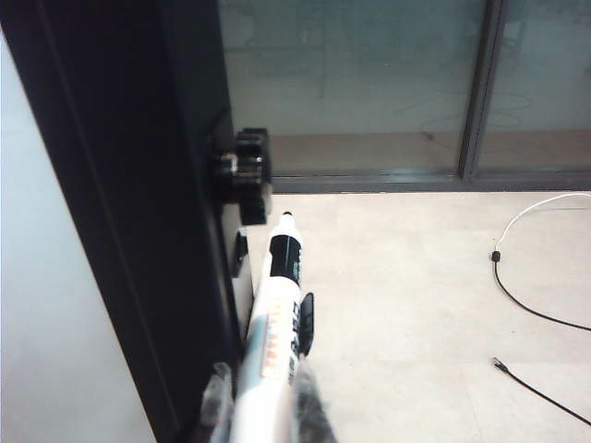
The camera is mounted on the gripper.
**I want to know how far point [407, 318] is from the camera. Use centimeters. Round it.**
122 cm or so.

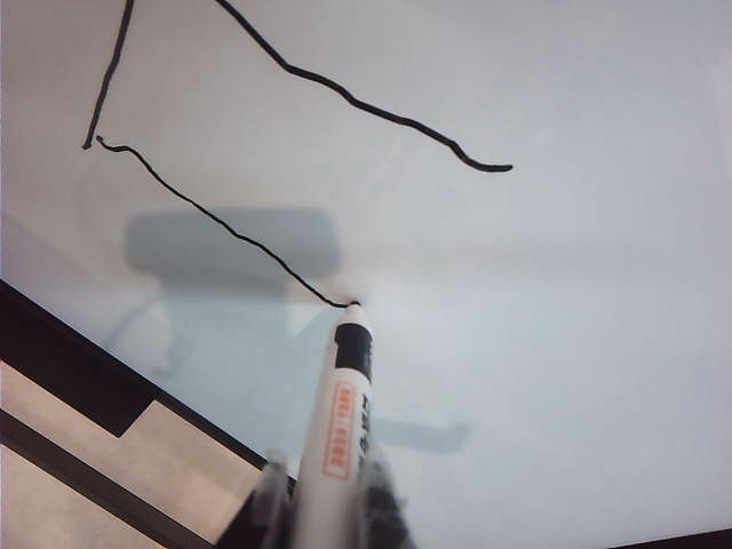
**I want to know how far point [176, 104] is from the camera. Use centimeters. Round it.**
17 cm or so.

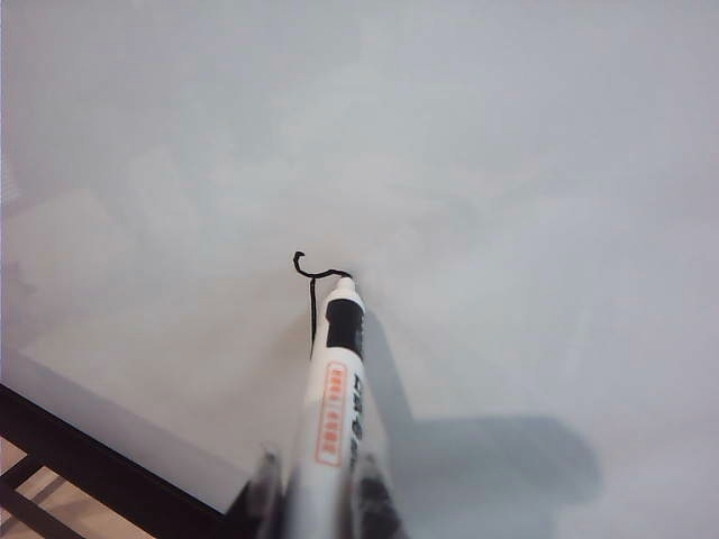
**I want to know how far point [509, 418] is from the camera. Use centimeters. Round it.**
19 cm or so.

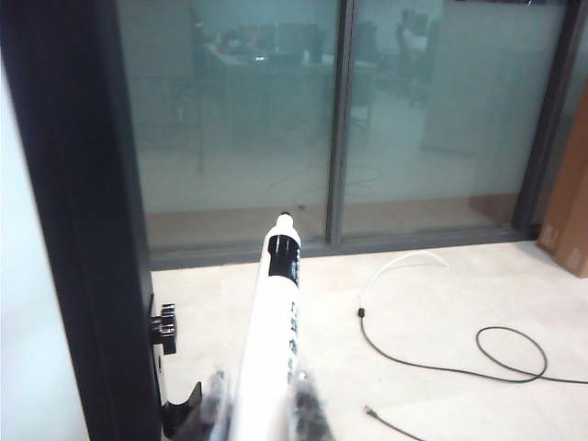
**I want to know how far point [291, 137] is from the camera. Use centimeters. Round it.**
178 cm or so.

